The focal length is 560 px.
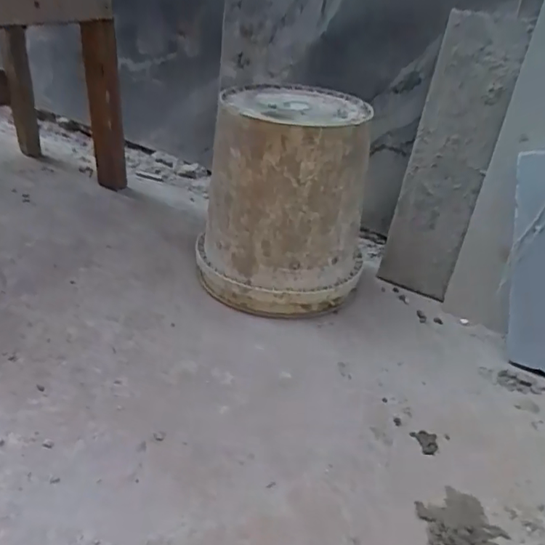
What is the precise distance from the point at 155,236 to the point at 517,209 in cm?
72.2

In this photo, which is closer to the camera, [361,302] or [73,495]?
[73,495]

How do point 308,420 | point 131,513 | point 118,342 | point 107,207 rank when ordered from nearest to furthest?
point 131,513 → point 308,420 → point 118,342 → point 107,207

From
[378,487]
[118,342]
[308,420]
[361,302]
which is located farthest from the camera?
[361,302]

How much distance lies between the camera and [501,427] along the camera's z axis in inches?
31.79

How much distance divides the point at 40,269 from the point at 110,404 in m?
0.384

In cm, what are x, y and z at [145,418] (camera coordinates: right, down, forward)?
(-17.1, 19.7, 76.4)

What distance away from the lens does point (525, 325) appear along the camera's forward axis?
0.921 m

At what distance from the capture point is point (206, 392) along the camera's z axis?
819mm

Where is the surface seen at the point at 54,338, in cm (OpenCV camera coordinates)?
(-34.3, 10.5, 89.1)

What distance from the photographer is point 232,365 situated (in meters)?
0.874

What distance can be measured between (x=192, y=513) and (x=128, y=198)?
0.911 meters

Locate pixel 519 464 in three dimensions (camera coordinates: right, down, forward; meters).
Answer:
(0.325, 0.254, 0.745)

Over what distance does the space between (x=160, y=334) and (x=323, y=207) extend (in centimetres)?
34.4

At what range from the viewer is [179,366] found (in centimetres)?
86.4

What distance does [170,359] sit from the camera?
875 millimetres

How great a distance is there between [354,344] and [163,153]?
85.7 centimetres

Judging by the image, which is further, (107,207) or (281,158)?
(107,207)

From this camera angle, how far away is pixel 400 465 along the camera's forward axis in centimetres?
73.6

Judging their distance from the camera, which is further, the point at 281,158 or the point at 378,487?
the point at 281,158

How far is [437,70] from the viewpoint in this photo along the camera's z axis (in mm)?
952

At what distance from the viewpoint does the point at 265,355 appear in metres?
0.894

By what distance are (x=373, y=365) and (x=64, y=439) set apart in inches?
18.21
